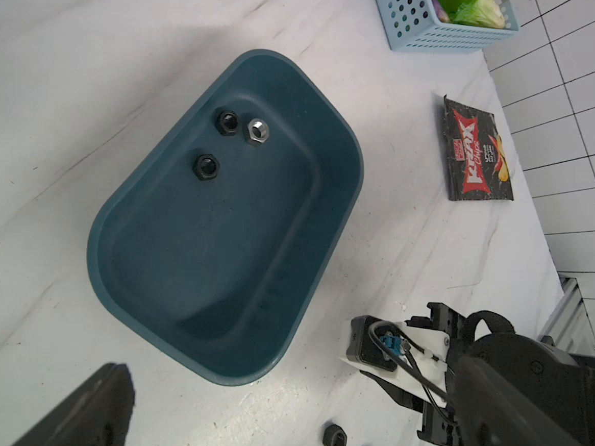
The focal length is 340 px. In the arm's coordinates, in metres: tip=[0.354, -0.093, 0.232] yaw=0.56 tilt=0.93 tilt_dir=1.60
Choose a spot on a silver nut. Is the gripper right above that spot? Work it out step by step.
Silver nut: pixel (257, 130)
Where the gripper would land: (148, 329)
Gap right in the image ≈ 0.105 m
Gap up in the image ≈ 0.171 m
Image right, in the arm's axes = (cos(yaw), sin(yaw)) = (cos(0.56), sin(0.56)) = (0.847, 0.531)
Image up, in the arm's axes = (-sin(yaw), cos(yaw)) = (-0.531, 0.847)
Move = gap right × image right + gap up × image up = 0.105 × (0.847, 0.531) + 0.171 × (-0.531, 0.847) = (-0.002, 0.201) m
New position = tip + move = (0.354, -0.093) + (-0.002, 0.201) = (0.352, 0.108) m
Length of the move = √((-0.002)² + 0.201²) = 0.201 m
Lined up (within 0.02 m)? 0.201 ≥ 0.02, so no
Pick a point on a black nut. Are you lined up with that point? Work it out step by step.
Black nut: pixel (336, 439)
Where the gripper would land: (148, 329)
Gap right in the image ≈ 0.206 m
Gap up in the image ≈ -0.110 m
Image right, in the arm's axes = (cos(yaw), sin(yaw)) = (cos(0.56), sin(0.56)) = (0.847, 0.531)
Image up, in the arm's axes = (-sin(yaw), cos(yaw)) = (-0.531, 0.847)
Move = gap right × image right + gap up × image up = 0.206 × (0.847, 0.531) + (-0.110) × (-0.531, 0.847) = (0.233, 0.016) m
New position = tip + move = (0.354, -0.093) + (0.233, 0.016) = (0.587, -0.077) m
Length of the move = √(0.233² + 0.016²) = 0.234 m
Lined up (within 0.02 m)? 0.234 ≥ 0.02, so no
